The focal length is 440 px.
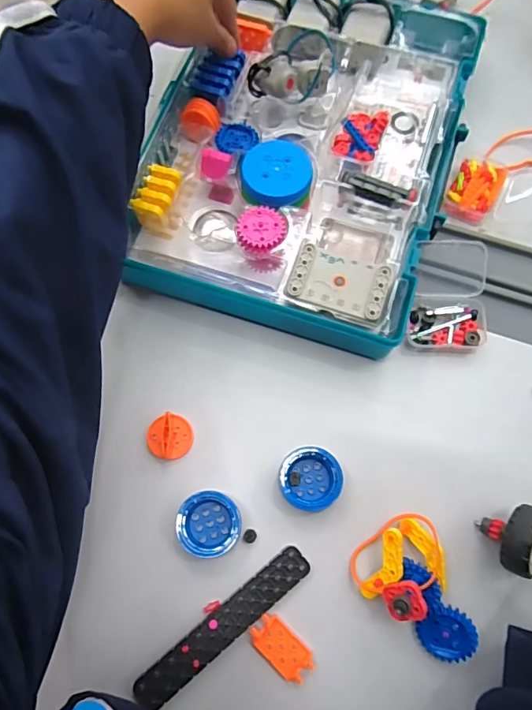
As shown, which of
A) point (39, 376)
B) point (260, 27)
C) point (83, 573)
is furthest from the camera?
point (260, 27)

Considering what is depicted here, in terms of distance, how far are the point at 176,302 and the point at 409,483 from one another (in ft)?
0.815

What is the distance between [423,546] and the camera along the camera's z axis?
12.64 inches

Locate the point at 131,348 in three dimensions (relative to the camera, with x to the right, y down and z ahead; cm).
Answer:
(-11.7, -0.4, 38.0)

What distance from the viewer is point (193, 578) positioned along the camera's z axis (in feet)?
1.053

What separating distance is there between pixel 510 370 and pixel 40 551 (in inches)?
14.66

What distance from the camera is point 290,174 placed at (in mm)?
396

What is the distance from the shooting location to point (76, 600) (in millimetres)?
314

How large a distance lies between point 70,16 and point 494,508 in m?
0.444

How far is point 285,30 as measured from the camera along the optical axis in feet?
1.564

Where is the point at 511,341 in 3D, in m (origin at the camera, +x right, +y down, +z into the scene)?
(0.210, -0.009, 0.392)

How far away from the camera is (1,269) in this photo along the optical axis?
22.6cm

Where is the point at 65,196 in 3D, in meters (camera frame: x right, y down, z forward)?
(-0.115, -0.089, 0.260)

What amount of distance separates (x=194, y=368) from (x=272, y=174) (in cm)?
17.7

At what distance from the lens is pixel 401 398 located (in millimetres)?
376

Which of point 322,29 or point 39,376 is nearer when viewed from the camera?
point 39,376

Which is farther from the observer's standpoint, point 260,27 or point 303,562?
point 260,27

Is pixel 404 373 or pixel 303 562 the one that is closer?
pixel 303 562

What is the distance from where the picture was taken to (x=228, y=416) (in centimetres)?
36.4

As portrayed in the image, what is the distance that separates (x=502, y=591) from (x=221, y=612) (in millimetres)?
210

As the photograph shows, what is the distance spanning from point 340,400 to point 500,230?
0.221 m

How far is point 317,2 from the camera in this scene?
1.567ft

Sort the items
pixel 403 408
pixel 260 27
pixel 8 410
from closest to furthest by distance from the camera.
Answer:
pixel 8 410, pixel 403 408, pixel 260 27
